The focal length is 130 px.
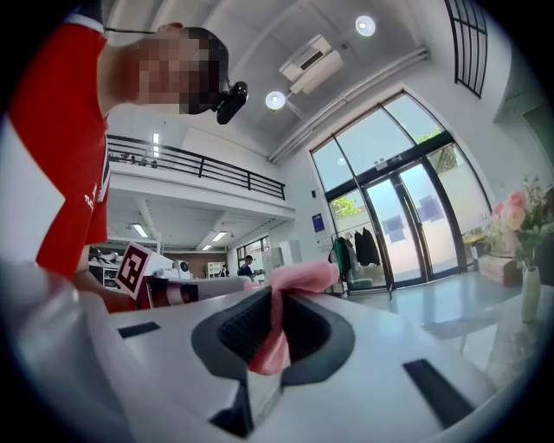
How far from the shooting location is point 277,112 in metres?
3.532

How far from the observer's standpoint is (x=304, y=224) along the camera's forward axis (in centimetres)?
349.7

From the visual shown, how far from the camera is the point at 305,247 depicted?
3.362 m

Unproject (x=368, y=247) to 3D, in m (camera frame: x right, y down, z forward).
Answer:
(1.698, 0.492, 2.196)

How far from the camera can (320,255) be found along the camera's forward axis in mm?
3015

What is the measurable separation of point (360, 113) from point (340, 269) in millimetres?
4015

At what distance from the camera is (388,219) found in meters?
2.238

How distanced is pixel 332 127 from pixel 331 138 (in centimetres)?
35.2

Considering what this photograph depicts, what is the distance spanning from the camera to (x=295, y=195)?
382.7 centimetres

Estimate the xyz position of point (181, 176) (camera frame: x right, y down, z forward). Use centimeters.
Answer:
(-186.1, -85.9, 204.2)

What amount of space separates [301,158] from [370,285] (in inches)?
152.64

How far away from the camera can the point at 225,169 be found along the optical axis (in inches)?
120.43

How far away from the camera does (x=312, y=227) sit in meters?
3.282

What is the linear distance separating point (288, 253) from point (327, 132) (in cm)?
362.2

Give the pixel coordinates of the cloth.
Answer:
[294,281]

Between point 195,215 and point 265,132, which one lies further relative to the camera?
point 265,132
